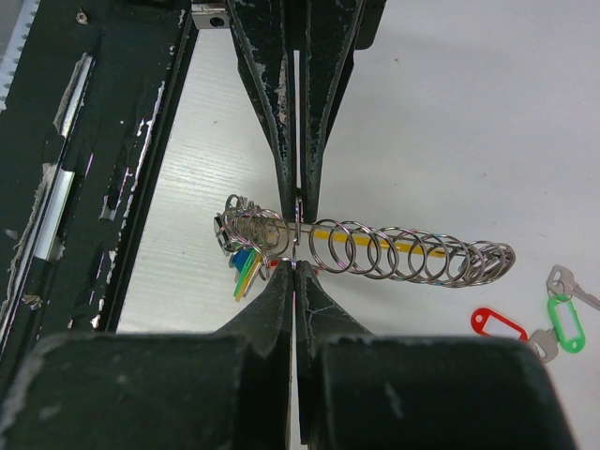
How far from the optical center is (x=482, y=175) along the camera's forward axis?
1.027ft

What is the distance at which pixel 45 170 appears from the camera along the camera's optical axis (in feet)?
0.90

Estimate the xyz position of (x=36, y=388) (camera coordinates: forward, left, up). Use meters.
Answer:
(0.032, 0.023, -0.014)

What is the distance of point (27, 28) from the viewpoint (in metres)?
0.29

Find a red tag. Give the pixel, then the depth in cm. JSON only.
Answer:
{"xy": [496, 322], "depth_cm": 29.2}

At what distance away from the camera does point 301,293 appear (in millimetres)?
105

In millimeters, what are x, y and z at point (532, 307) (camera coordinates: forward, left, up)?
(299, -191, -67)

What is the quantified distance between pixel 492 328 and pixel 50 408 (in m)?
0.32

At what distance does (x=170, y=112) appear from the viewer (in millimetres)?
297

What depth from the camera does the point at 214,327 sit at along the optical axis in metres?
0.27

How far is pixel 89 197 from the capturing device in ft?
0.92

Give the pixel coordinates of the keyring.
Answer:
(568, 337)

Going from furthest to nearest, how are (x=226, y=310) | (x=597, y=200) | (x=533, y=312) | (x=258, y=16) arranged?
(x=597, y=200), (x=533, y=312), (x=226, y=310), (x=258, y=16)

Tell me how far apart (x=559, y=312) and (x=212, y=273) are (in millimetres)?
283

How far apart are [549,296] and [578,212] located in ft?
0.26

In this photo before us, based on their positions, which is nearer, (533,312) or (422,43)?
(533,312)

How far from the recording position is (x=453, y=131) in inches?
12.49

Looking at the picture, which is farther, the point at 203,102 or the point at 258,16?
the point at 203,102

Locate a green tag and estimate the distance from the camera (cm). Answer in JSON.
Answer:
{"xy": [564, 319], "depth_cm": 29.7}

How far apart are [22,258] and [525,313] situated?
0.39 m
